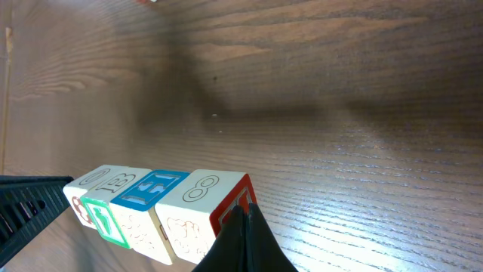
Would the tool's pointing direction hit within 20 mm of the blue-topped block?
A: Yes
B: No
B
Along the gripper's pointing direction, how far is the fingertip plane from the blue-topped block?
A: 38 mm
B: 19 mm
B
